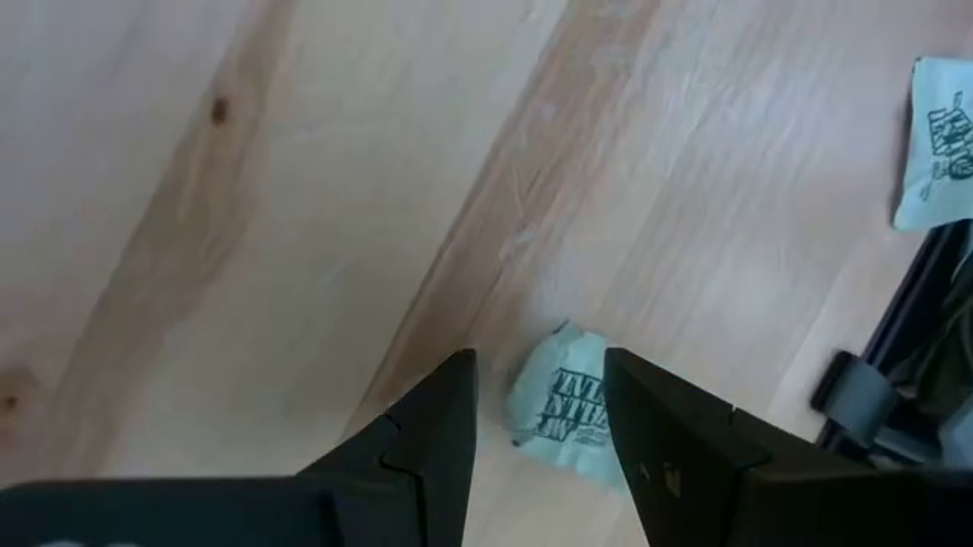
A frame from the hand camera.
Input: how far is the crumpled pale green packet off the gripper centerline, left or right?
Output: Right 0.009 m.
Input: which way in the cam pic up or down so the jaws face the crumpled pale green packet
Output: Down.
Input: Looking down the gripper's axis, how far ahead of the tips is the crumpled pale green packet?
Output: 0.008 m.
